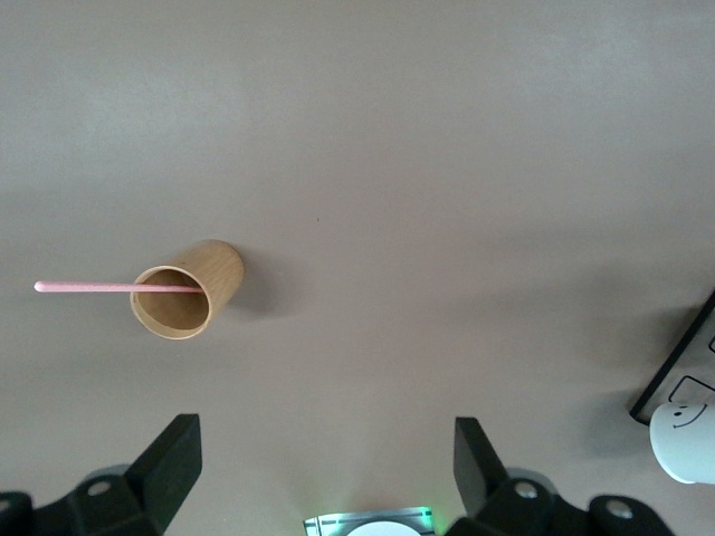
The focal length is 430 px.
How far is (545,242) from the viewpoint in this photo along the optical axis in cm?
54.3

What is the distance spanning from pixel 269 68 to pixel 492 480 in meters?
0.490

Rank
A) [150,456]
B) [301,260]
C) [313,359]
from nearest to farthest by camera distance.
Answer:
1. [150,456]
2. [301,260]
3. [313,359]

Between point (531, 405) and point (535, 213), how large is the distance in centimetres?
27.3

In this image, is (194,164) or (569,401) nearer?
(194,164)

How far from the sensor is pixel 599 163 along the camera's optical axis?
516mm

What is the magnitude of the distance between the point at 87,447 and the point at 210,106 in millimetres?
518

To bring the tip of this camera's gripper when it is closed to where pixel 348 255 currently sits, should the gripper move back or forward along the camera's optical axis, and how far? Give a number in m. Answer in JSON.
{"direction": "forward", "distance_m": 0.383}

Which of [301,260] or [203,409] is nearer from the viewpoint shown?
[301,260]

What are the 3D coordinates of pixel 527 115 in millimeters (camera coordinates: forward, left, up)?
(502, -195, 180)

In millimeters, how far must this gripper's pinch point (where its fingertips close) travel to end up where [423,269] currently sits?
404

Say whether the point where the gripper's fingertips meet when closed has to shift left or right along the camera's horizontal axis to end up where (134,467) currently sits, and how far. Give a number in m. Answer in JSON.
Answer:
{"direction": "left", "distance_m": 0.050}

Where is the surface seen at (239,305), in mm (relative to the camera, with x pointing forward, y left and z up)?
(566, 158, -47)

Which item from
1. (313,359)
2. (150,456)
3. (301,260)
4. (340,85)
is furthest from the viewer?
(313,359)

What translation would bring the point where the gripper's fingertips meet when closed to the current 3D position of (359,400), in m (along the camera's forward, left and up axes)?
(0.441, -0.009, -0.123)

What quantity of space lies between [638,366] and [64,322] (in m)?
0.782

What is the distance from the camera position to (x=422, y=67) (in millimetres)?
488

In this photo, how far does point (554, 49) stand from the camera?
48.2cm

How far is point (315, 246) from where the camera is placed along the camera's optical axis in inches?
21.42

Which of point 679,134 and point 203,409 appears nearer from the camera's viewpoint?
point 679,134

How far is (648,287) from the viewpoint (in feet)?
1.833

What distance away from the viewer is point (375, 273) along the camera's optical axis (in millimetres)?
554

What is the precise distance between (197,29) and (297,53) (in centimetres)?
11.4

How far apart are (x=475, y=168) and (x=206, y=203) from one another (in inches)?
12.99

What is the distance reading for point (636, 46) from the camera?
1.579ft

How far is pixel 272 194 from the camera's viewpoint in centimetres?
52.7

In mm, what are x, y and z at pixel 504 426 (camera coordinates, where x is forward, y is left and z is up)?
(617, -207, -224)
